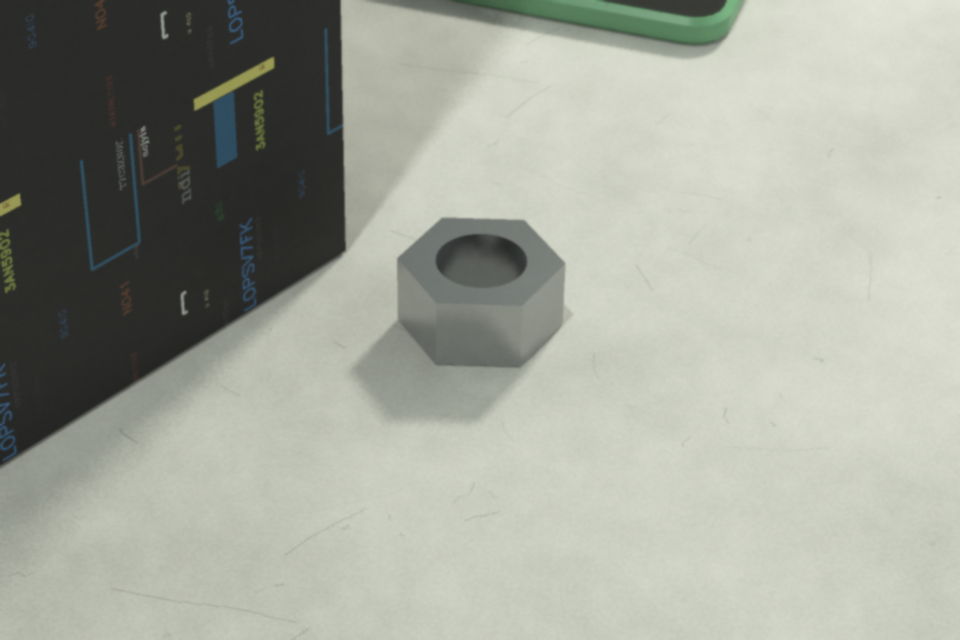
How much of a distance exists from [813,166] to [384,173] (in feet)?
0.345

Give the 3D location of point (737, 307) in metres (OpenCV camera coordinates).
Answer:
(0.058, -0.003, 0.547)

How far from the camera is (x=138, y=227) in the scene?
0.500 m

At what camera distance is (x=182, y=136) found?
499 mm

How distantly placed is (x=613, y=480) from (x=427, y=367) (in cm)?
5.3

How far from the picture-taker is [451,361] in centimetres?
52.8

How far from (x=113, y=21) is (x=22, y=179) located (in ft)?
0.116

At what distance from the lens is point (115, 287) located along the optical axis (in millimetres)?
503

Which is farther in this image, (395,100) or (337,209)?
(395,100)

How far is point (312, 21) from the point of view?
0.515 meters

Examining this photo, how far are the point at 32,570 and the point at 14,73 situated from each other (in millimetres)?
98

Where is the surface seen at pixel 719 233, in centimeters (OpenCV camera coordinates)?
(5.6, -2.0, 57.0)

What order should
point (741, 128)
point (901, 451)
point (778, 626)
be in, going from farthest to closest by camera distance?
1. point (741, 128)
2. point (901, 451)
3. point (778, 626)

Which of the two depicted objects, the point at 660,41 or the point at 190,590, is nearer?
the point at 190,590

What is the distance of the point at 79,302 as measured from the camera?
1.627ft

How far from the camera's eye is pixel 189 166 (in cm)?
50.4

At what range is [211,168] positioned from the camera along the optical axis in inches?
20.09
